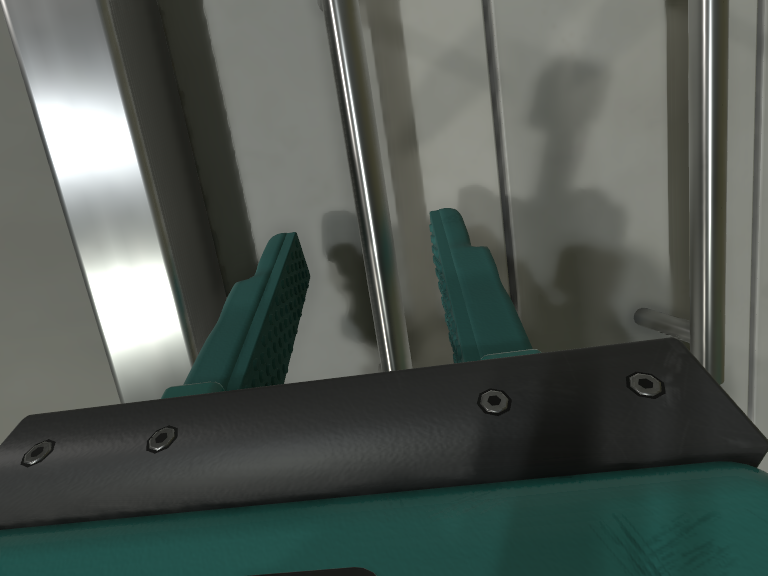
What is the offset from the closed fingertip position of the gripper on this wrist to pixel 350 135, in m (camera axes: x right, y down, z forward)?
(-0.005, -0.035, -0.013)

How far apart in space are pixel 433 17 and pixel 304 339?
0.151m

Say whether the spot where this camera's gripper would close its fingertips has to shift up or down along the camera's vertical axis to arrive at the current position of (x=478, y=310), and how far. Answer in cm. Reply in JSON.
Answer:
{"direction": "down", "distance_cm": 2.1}

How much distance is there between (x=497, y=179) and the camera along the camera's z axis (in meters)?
0.192

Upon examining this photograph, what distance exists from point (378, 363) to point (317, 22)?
0.493 feet

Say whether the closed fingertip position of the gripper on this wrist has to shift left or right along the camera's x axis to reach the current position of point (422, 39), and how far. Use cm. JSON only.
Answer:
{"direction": "right", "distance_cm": 2.3}

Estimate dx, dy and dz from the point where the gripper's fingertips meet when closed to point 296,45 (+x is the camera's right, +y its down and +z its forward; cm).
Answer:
(-3.0, -8.4, 1.8)

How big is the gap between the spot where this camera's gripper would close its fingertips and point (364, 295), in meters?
0.045

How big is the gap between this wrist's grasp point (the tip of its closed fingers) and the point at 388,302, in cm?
2.3

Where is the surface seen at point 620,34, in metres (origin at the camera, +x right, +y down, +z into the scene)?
(0.108, -0.116, 0.188)

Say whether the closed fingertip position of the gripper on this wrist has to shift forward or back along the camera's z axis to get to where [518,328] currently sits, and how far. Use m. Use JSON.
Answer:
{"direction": "back", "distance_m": 0.063}

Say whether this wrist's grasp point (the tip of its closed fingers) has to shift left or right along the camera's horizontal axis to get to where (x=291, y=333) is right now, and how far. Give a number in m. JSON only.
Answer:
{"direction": "left", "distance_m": 0.022}

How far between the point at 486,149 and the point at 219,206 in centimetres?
12.1

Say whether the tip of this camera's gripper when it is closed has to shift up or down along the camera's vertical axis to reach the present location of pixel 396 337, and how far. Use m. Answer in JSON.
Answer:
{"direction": "down", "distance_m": 0.034}

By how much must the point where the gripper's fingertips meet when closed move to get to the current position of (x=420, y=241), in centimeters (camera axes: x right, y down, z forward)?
(2.3, -0.6, 4.0)

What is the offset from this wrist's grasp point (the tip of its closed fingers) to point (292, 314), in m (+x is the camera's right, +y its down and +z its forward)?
(-0.023, 0.024, -0.021)

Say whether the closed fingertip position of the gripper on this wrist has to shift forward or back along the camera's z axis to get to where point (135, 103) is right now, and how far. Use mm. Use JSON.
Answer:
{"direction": "back", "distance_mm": 19}

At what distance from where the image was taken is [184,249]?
0.154 m

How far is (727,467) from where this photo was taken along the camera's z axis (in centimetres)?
4.7

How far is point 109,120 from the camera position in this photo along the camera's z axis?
130 millimetres
